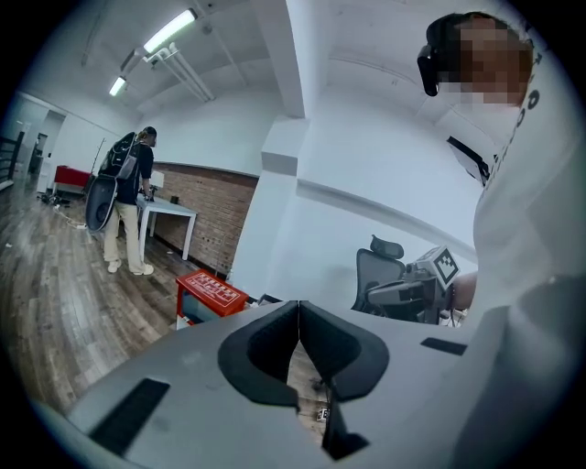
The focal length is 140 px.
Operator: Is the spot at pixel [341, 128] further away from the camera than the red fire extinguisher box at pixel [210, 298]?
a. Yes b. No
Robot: a
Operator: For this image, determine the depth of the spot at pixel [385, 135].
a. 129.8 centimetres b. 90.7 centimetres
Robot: a
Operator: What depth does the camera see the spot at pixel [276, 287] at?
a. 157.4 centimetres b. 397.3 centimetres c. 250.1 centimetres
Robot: a
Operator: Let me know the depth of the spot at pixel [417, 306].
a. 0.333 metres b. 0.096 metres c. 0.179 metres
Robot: c
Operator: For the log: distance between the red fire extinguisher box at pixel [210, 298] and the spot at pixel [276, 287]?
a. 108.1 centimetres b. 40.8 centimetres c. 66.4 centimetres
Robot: a
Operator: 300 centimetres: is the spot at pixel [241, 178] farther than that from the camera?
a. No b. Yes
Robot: a
